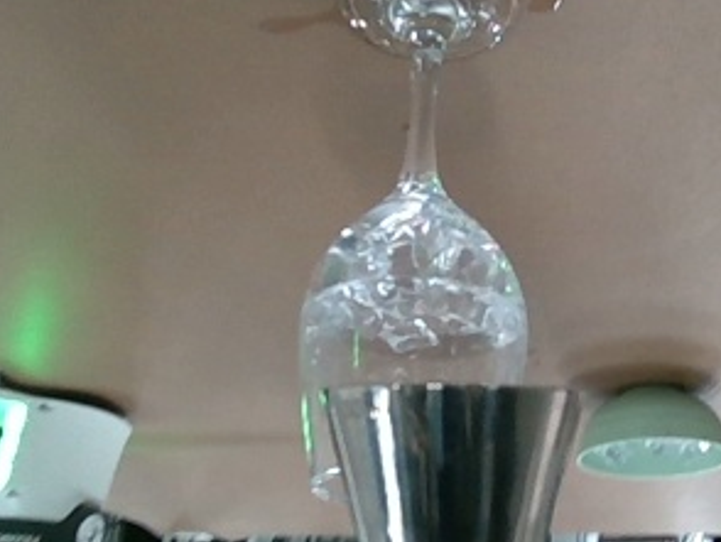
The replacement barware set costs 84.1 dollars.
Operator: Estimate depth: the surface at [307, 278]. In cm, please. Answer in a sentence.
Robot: The z-distance from the camera to the surface at [307, 278] is 62.8 cm.
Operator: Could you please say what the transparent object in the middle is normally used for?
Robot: It is normally used for serving and drinking beverages such as wine.
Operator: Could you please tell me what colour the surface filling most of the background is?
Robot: Brown
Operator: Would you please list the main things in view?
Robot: Stemmed glass, shiny metal cup, pale green bowl-shaped object, white object
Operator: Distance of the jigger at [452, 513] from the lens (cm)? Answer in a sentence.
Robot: The picture puts the jigger at [452, 513] at a depth of 13.8 cm.
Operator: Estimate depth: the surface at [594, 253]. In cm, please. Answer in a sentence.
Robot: Measured from the camera, the surface at [594, 253] is 56.8 cm away.
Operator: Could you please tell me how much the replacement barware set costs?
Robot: 84.1 dollars
